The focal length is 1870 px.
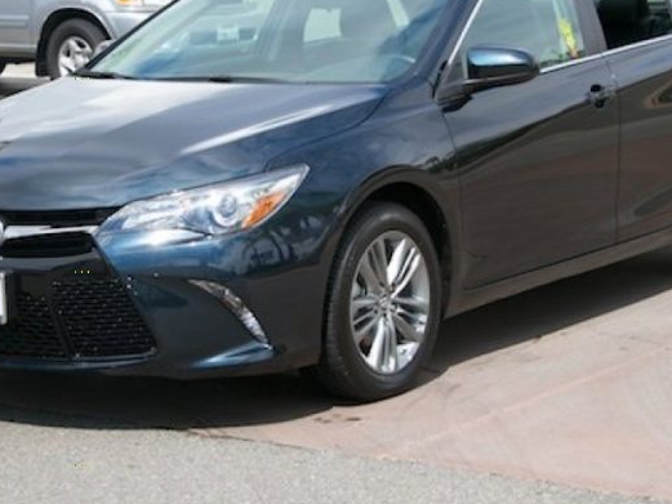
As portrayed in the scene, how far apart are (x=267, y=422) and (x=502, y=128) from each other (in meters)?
1.53

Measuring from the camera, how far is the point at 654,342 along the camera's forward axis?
24.5ft

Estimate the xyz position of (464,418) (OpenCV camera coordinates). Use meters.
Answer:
(0.44, 0.57, 6.45)

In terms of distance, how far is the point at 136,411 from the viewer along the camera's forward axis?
662 centimetres

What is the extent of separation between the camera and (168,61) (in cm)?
762

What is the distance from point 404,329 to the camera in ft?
22.1

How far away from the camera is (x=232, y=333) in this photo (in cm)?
617

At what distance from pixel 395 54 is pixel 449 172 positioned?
0.57 metres

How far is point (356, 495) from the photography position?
5.62 m

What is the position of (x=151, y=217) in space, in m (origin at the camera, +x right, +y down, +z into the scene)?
(-0.60, -0.11, 6.13)

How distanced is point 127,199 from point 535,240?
1872 mm

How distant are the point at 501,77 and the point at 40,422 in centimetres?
214

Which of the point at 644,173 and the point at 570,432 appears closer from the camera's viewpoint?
the point at 570,432

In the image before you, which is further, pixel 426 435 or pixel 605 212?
pixel 605 212

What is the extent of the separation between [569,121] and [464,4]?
0.64m

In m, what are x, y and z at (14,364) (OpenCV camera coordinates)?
(-1.08, 0.38, 6.31)

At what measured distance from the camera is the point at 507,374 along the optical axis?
703cm

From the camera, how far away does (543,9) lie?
25.3 feet

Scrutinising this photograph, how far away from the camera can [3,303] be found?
245 inches

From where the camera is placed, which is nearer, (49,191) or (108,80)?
(49,191)

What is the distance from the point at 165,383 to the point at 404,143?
1.28 metres
